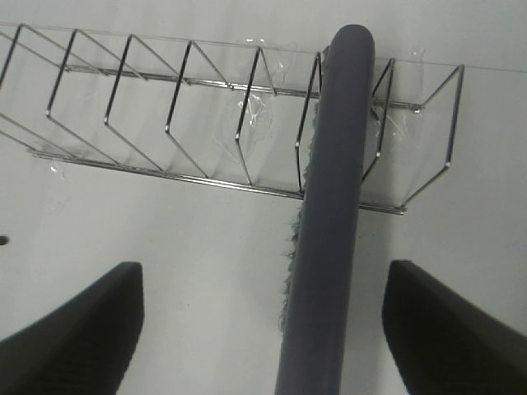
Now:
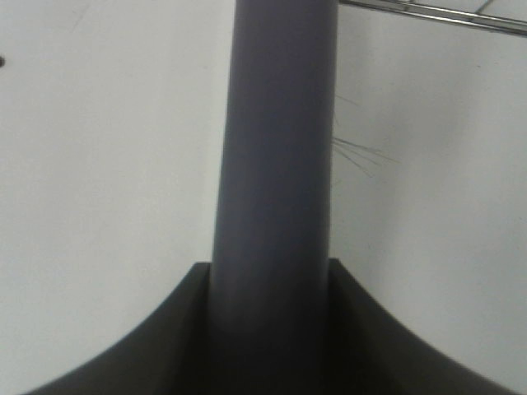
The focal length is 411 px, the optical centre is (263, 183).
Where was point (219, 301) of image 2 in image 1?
on the gripper
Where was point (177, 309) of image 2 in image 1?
on the gripper
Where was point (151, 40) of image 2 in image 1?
[114, 224]
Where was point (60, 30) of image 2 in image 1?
[52, 220]
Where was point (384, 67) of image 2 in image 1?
[282, 238]
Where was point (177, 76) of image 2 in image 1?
[130, 250]
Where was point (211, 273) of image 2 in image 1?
on the gripper
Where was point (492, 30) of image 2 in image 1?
[362, 207]
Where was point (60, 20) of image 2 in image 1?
[52, 213]
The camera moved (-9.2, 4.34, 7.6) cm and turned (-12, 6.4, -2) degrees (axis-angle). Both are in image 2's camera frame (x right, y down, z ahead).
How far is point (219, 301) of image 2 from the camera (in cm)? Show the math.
In image 1: it moves with the camera, so can't triangulate
Estimated depth ≈ 9.5 cm
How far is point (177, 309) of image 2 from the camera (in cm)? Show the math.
In image 1: it moves with the camera, so can't triangulate
Estimated depth ≈ 8.8 cm
